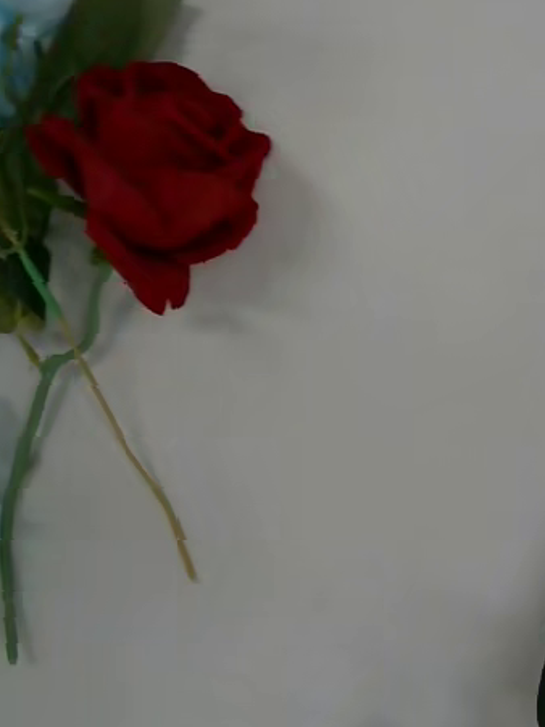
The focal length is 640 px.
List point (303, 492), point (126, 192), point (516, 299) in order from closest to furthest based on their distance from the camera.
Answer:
point (126, 192) → point (516, 299) → point (303, 492)

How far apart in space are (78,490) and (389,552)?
0.15m

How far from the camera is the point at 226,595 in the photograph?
308 mm

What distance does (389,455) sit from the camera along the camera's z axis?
278mm

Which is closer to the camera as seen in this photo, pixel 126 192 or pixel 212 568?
pixel 126 192

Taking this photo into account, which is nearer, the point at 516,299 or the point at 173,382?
the point at 516,299

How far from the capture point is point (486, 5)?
239 millimetres

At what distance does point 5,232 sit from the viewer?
0.857 ft

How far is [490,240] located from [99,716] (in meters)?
0.31

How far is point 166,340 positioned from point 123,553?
0.11 meters

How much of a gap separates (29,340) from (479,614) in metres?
0.24

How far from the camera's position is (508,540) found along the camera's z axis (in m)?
0.27

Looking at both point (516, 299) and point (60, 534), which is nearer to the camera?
point (516, 299)

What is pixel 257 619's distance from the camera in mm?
306

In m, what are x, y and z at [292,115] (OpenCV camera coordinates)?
(0.008, -0.104, 0.262)

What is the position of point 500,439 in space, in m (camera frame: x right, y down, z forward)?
(0.094, 0.031, 0.266)

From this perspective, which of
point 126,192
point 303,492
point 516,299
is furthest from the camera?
point 303,492

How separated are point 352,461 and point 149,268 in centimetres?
12.3

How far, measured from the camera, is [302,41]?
0.26m

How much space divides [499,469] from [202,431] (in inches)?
5.12

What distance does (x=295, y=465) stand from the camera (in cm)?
28.8

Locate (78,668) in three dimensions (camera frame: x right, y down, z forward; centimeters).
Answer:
(-10.3, 16.1, 33.5)

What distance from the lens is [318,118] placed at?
0.26m
